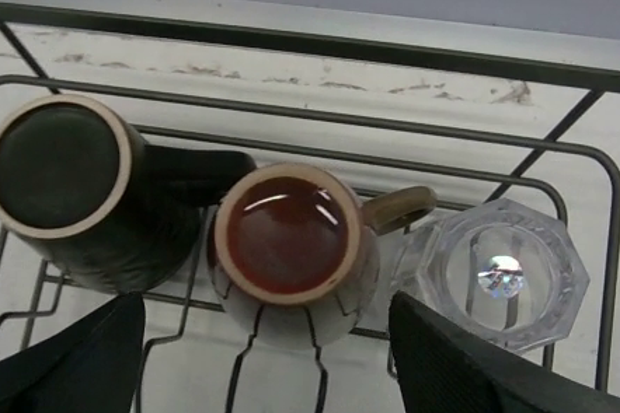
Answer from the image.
If this photo were rotated 90 degrees counterclockwise, would the brown mug at pixel (x=292, y=249) be below or above the black mug at pixel (x=103, y=200)?
Above
To decrease the gap between the brown mug at pixel (x=292, y=249) and the black mug at pixel (x=103, y=200) by moving only the brown mug at pixel (x=292, y=249), do I sweep it right or left in the image?
Left
